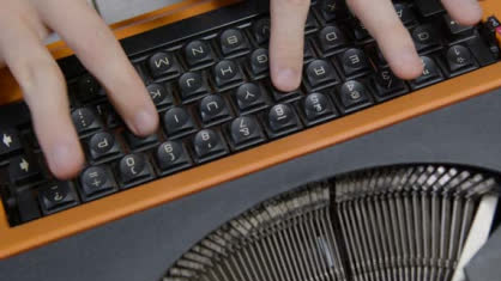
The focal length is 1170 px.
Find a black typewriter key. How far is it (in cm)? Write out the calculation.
Position in the image: (56, 196)
Edge pixels: (40, 202), (74, 191)
Apparent size = √((74 − 40)² + (202 − 191)²) = 36 px
Physical size ≈ 1.6 cm
Distance = focal length × physical size ÷ apparent size = 1170 × 1.6 ÷ 36 = 52.0 cm
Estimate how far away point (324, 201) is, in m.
0.54
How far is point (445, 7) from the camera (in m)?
0.56
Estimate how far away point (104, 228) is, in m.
0.53
